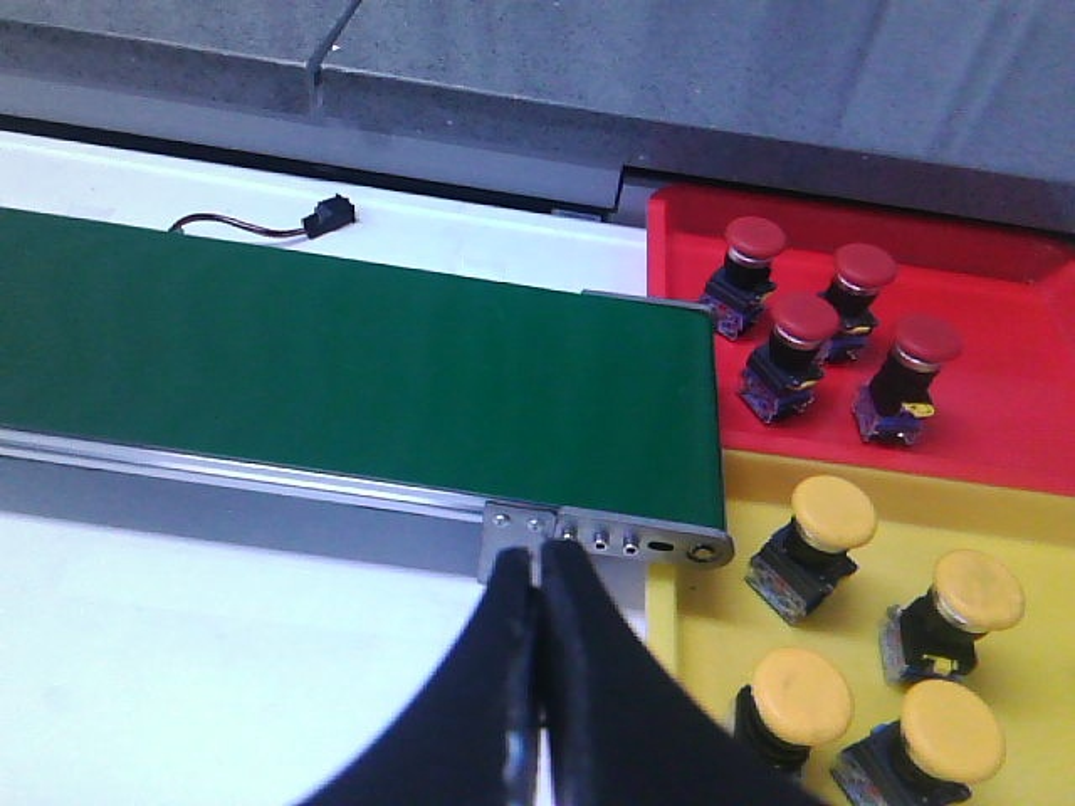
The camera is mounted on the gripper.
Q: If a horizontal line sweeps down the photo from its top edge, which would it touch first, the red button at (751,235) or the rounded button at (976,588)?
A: the red button
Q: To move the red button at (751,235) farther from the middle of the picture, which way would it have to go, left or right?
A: right
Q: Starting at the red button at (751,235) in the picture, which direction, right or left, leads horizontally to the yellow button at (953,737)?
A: right
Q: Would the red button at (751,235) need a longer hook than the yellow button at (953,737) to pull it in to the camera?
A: yes
